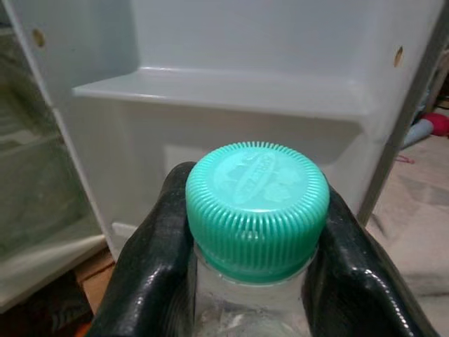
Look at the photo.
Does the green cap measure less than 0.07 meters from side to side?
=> yes
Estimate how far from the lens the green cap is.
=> 0.061 meters
